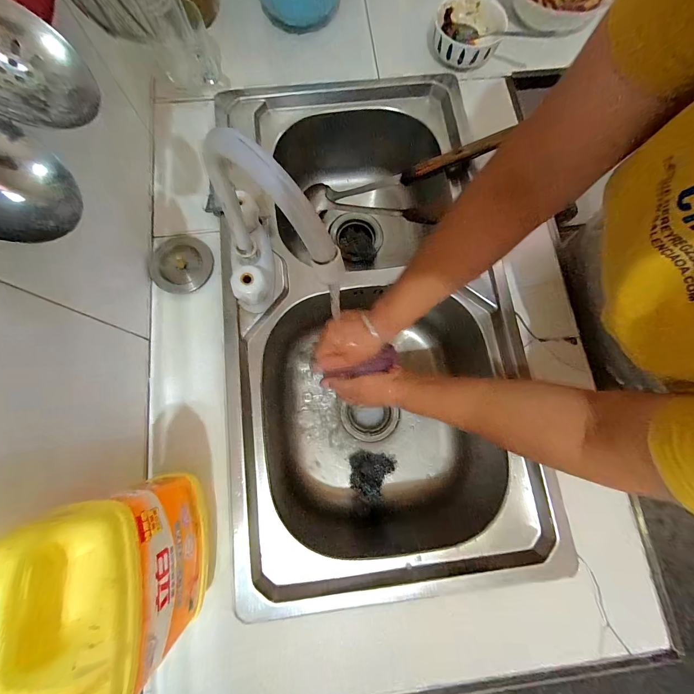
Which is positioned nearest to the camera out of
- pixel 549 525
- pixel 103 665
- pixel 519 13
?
pixel 103 665

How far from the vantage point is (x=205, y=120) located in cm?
53.0

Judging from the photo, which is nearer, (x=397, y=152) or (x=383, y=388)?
(x=383, y=388)

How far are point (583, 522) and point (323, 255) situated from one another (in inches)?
22.13

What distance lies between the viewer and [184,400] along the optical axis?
0.420 metres

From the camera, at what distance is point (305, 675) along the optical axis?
383 mm

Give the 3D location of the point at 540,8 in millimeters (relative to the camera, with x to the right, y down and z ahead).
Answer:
(316, -554, 521)

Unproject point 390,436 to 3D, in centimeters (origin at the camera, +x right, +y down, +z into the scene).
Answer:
(7.9, 16.5, 59.1)

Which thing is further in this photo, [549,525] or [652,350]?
[549,525]

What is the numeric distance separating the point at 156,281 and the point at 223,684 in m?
0.504

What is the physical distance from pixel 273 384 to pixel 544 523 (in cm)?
45.0

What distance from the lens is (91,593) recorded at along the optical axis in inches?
8.09

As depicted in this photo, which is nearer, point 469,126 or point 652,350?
point 652,350

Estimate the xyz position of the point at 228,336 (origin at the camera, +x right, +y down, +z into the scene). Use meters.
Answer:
(-0.175, -0.016, 0.460)

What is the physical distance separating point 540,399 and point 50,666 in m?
0.420

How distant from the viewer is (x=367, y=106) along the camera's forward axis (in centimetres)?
53.3

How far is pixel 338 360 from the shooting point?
436 mm

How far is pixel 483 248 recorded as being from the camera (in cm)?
36.4

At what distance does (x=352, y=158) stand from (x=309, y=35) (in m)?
0.211

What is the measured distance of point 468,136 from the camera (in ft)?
1.928

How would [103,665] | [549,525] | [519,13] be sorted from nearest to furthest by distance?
[103,665] → [549,525] → [519,13]

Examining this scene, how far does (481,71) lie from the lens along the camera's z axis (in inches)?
20.83

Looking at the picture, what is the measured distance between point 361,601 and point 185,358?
0.371 meters
